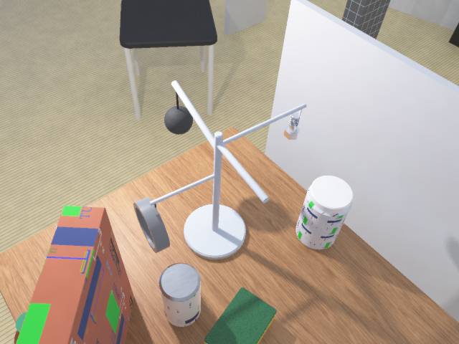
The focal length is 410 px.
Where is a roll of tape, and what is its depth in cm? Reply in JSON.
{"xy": [153, 225], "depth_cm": 65.0}
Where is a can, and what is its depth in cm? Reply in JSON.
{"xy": [181, 294], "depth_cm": 62.9}
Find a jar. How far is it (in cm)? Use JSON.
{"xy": [323, 211], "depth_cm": 73.2}
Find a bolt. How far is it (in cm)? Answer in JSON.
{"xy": [292, 127], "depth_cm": 72.2}
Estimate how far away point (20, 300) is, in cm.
73.3
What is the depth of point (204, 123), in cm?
66.5
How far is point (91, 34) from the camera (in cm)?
262.2
